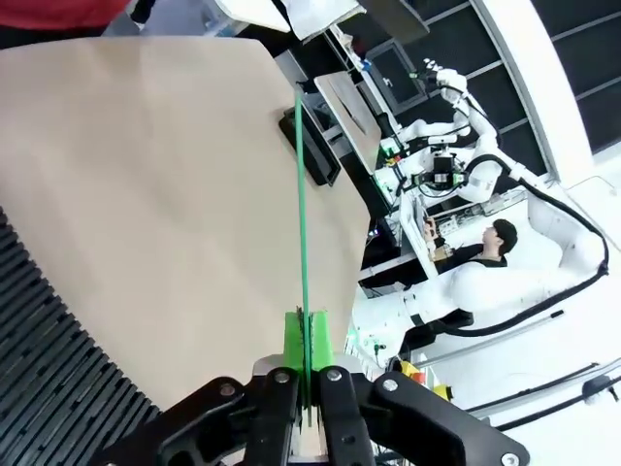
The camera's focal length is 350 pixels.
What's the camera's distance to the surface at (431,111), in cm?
426.6 cm.
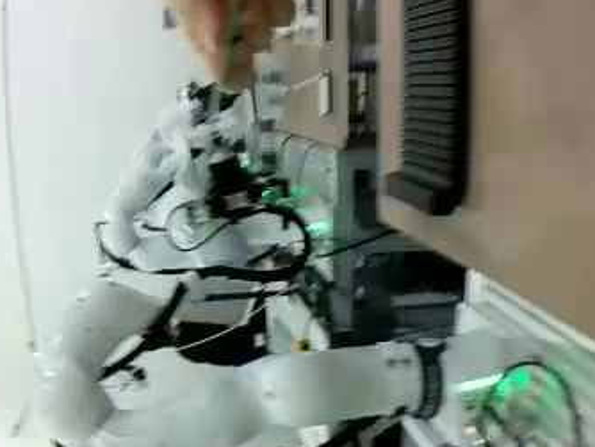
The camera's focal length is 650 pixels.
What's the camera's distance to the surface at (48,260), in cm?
486.6 cm.
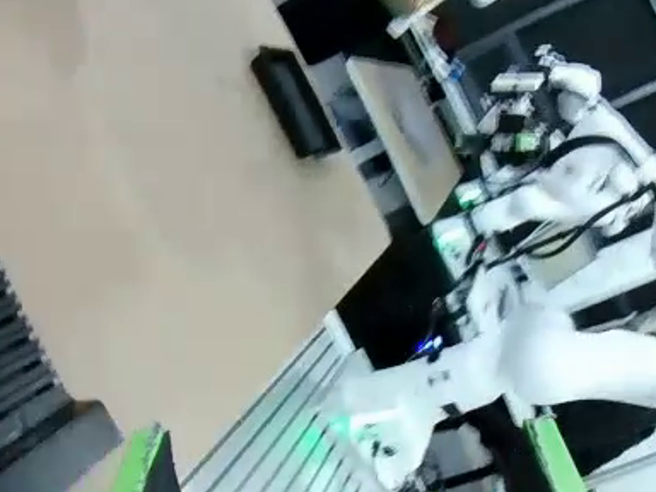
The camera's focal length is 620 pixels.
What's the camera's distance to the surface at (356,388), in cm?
99.0 cm.
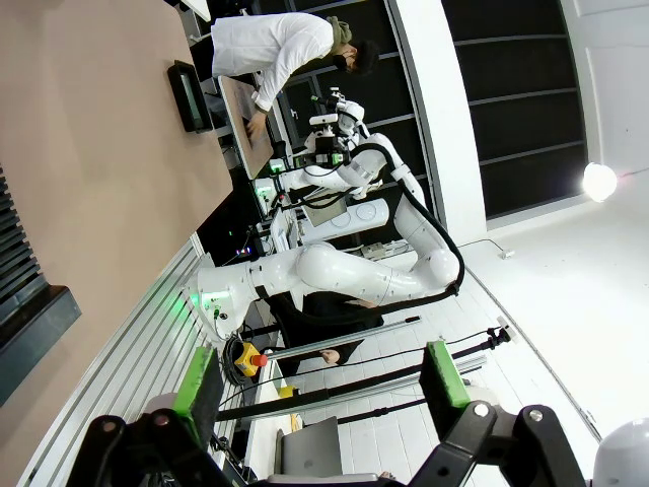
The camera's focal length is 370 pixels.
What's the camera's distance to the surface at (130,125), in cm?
52.2 cm.
